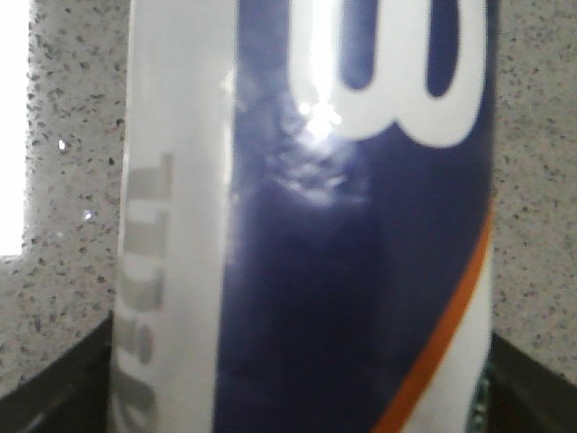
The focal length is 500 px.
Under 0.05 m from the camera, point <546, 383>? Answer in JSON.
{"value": false}
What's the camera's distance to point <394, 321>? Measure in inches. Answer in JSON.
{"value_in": 2.6}
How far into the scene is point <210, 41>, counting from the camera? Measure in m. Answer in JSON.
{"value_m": 0.064}
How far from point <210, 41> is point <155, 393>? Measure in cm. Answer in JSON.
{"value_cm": 4.7}
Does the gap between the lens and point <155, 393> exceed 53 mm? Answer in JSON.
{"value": true}
